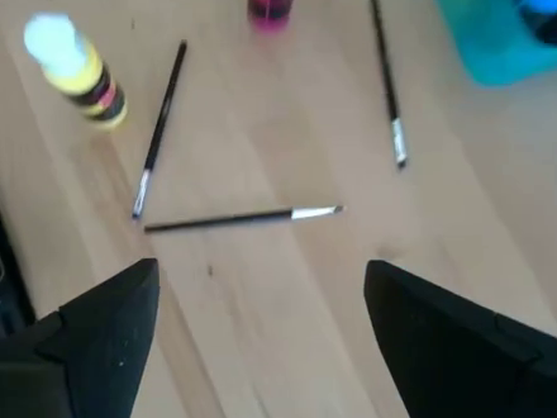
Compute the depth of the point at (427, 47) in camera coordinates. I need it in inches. around 13 inches
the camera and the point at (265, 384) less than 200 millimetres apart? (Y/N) N
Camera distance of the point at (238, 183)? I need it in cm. around 30 centimetres
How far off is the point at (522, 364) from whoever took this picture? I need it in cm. around 6 centimetres
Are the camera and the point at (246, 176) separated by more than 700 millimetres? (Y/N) N
